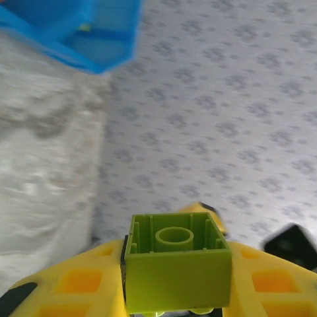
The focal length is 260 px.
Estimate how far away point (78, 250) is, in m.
0.621
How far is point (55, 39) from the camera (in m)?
0.309
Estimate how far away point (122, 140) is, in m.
0.704
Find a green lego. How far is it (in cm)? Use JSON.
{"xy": [178, 264], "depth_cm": 7.3}
